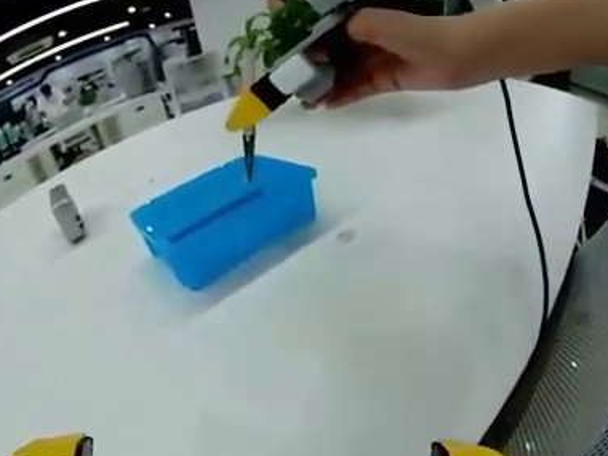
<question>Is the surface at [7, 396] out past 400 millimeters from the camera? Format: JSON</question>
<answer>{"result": false}</answer>
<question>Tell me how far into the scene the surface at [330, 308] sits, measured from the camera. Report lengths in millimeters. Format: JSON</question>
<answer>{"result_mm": 248}</answer>
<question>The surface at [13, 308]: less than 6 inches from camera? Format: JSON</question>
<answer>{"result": false}</answer>
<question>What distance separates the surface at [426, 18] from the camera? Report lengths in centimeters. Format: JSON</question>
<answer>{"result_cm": 18.5}</answer>
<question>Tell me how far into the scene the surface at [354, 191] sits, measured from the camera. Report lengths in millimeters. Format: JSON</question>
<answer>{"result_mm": 402}</answer>
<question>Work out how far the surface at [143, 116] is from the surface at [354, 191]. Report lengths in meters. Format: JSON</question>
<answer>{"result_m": 2.541}</answer>
